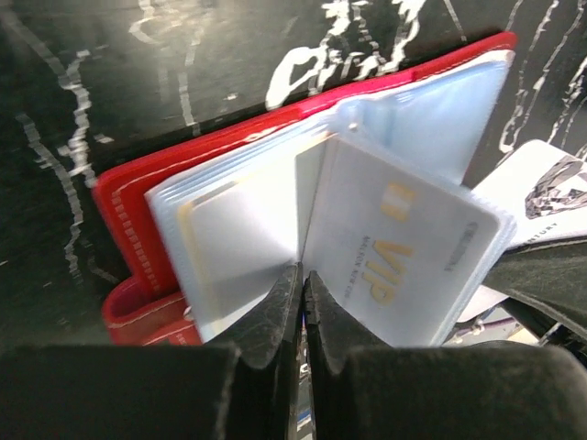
- Which is closer: the spot at pixel (32, 164), the spot at pixel (271, 144)?
= spot at pixel (32, 164)
- What's the camera's distance to the spot at pixel (553, 365)? Answer in meters. Digits only.
= 0.032
- How far away does the spot at pixel (152, 27) sit from the point where this was shot? Answer in meters. Digits only.
= 0.084
- farther from camera: the spot at pixel (22, 27) or the spot at pixel (419, 70)?
= spot at pixel (419, 70)
